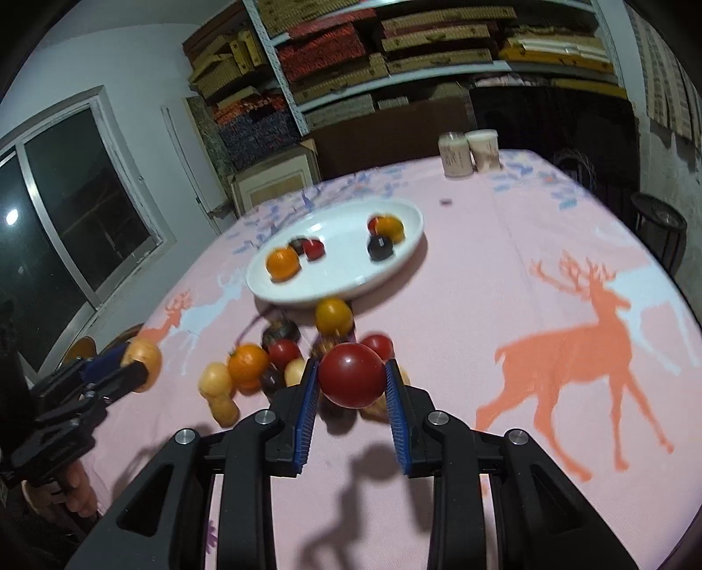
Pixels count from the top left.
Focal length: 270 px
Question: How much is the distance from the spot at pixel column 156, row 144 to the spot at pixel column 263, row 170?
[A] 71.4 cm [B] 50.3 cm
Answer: [A]

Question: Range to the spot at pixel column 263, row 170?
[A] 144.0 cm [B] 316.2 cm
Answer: [A]

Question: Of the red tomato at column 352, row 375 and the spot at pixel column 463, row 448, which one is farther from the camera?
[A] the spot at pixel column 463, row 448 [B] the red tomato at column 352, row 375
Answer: [B]

